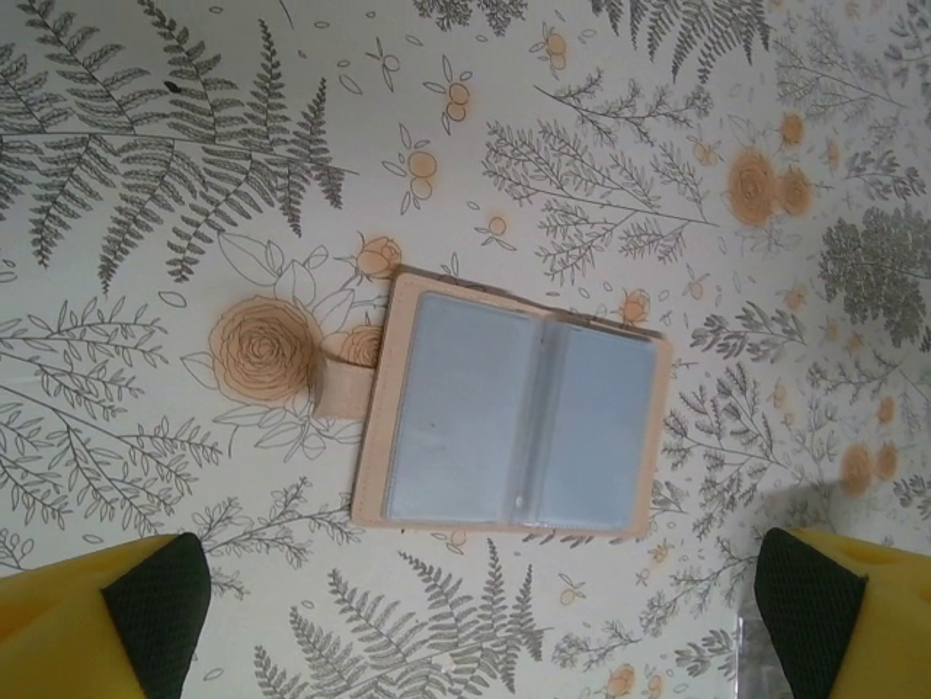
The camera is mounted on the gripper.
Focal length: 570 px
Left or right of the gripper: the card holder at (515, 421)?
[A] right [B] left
[A] right
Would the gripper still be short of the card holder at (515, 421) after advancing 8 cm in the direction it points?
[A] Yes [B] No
[A] Yes
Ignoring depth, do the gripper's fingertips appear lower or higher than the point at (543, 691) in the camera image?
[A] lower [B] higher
[B] higher
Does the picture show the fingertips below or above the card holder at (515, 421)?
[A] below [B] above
[A] below
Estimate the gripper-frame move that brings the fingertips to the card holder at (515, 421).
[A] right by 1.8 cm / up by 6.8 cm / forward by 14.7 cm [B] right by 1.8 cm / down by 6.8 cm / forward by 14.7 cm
[B] right by 1.8 cm / down by 6.8 cm / forward by 14.7 cm
